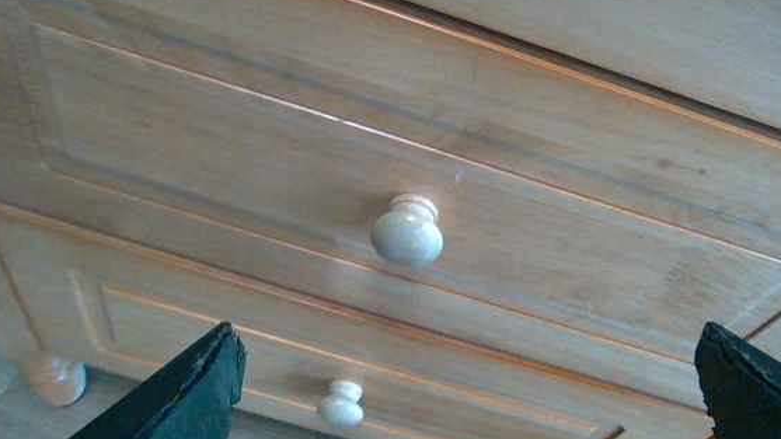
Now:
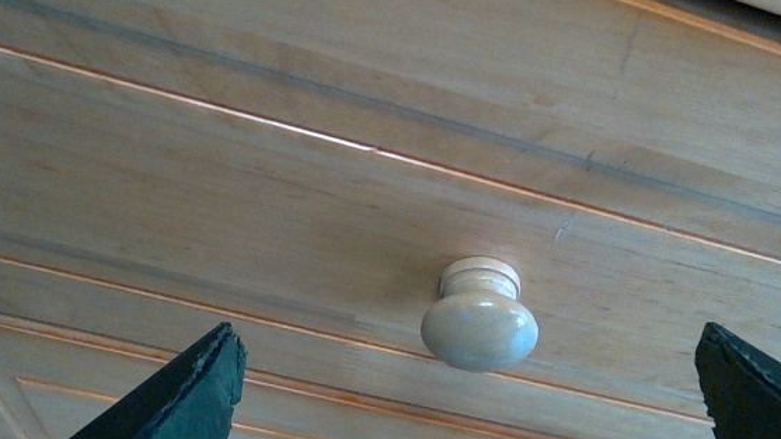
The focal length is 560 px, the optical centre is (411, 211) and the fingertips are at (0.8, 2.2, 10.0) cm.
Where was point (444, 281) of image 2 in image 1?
[388, 208]
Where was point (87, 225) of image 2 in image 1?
[168, 166]
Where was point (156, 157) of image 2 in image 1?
[215, 122]
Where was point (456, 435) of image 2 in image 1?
[411, 342]
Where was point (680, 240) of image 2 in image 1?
[532, 185]
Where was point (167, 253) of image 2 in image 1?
[216, 187]
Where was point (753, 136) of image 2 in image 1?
[556, 117]
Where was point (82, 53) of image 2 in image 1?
[179, 59]
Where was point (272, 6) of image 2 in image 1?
[285, 37]
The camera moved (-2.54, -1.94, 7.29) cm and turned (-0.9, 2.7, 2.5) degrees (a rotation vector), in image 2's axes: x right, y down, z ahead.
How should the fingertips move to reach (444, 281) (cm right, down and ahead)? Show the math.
Same point in image 1: (388, 208)
Lens distortion: small
Without the rotation = (388, 208) rotated by (0.9, -2.7, -2.5) degrees = (361, 201)
Disparity in x = 361 − 444 = -83 px
Pixels from centre = 361 − 411 = -50 px
Depth = (focal length × move right − pixels from centre × move ahead) / disparity = (560 × (-2.54) − (-50) × 7.29) / (-83) = (-1422.4 − (-364.5)) / (-83) = -1057.9 / (-83) = 12.7 cm
Right of the camera = (x − centre x) × depth / focal length = (444 − 411) × 12.7 / 560 = 0.7 cm
Down from the camera = (y − centre y) × depth / focal length = (281 − 211) × 12.7 / 560 = 1.6 cm
From the fingertips = (right, down, depth) − fingertips = (0.7, 1.6, 12.7) − (0.8, 2.2, 10.0) = (-0.1, -0.6, 2.7) cm
Is that point where the fingertips would close? no
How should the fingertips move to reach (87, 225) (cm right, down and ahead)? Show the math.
Same point in image 1: (168, 166)
Lens distortion: small
Without the rotation = (168, 166) rotated by (0.9, -2.7, -2.5) degrees = (134, 168)
Disparity in y = 168 − 225 = -57 px
Pixels from centre = 168 − 211 = -43 px
Depth = (focal length × move down − pixels from centre × move ahead) / disparity = (560 × (-1.94) − (-43) × 7.29) / (-57) = (-1086.4 − (-313.47)) / (-57) = -772.93 / (-57) = 13.6 cm
Right of the camera = (x − centre x) × depth / focal length = (87 − 411) × 13.6 / 560 = -7.9 cm
Down from the camera = (y − centre y) × depth / focal length = (225 − 211) × 13.6 / 560 = 0.3 cm
From the fingertips = (right, down, depth) − fingertips = (-7.9, 0.3, 13.6) − (0.8, 2.2, 10.0) = (-8.7, -1.9, 3.6) cm
Is that point where the fingertips would close? no
